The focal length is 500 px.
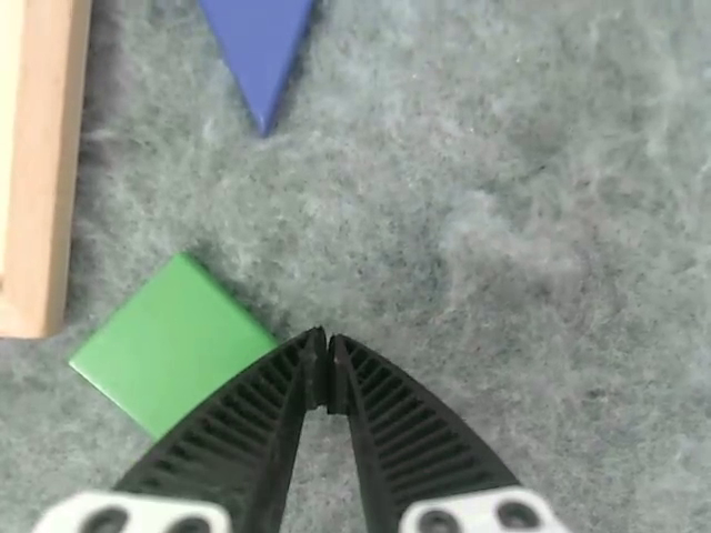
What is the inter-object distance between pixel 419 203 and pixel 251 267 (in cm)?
4.6

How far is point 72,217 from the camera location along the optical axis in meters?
0.121

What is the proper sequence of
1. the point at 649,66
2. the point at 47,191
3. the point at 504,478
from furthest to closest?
the point at 649,66
the point at 47,191
the point at 504,478

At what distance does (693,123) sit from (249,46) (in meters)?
0.118

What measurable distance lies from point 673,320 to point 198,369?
12.7 centimetres

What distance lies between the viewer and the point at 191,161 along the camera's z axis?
0.405 ft

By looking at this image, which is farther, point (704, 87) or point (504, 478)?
point (704, 87)

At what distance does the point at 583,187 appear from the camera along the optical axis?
0.135 metres

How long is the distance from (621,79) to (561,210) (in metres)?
0.038

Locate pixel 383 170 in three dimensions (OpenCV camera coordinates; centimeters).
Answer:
(0.9, -2.3, 12.9)

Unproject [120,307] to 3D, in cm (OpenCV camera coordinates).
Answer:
(-5.1, 1.0, 11.3)

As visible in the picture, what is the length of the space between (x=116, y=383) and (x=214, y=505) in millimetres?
53

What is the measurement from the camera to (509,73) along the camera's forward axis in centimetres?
13.1

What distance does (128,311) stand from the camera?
0.370 feet

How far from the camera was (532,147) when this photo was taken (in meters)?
0.133

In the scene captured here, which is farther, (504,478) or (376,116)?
(376,116)

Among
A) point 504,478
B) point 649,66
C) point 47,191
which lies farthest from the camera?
point 649,66

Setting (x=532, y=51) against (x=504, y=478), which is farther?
(x=532, y=51)

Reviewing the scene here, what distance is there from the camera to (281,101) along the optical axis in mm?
125

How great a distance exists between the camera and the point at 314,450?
0.430ft

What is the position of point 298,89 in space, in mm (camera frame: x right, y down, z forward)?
(-13, -42, 125)

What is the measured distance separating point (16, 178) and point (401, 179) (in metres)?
0.090

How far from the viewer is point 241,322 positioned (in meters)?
0.115
